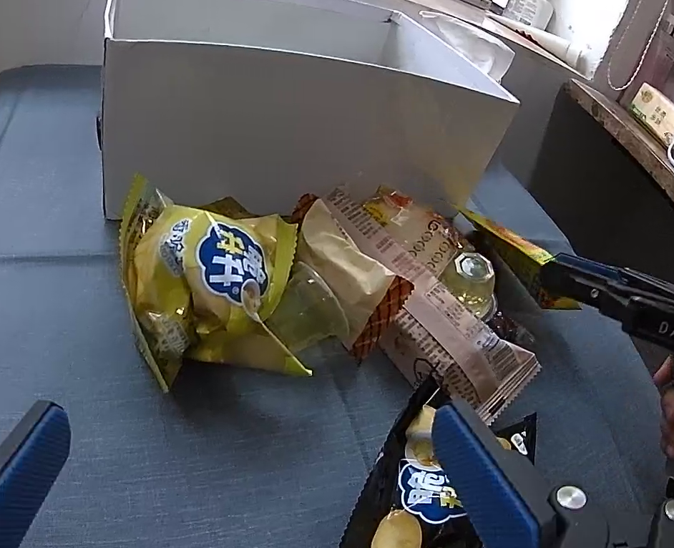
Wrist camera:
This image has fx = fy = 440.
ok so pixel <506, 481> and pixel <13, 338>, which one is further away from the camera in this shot pixel <13, 338>
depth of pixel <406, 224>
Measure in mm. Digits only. 295
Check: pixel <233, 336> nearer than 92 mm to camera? No
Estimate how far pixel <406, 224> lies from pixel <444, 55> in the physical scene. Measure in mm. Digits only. 191
